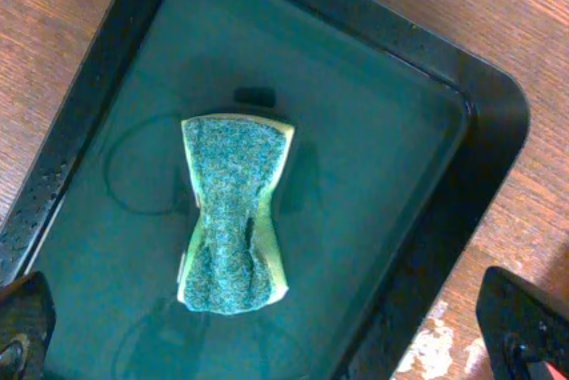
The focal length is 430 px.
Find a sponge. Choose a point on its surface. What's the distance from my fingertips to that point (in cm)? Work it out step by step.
Where the fingertips would meet: at (264, 294), depth ≈ 9.5 cm
Sponge: at (236, 144), depth ≈ 20.0 cm
Ahead = object depth - fingertip depth = 20.0 - 9.5 = 10.5 cm
Right of the fingertips ≈ -1.4 cm
Down from the fingertips ≈ -3.2 cm
Total distance = sqrt(ahead^2 + right^2 + down^2) = sqrt(10.5^2 + (-1.4)^2 + (-3.2)^2) = 11.1 cm
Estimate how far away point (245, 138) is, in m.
0.20
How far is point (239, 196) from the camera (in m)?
0.20
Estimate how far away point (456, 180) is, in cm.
22.4
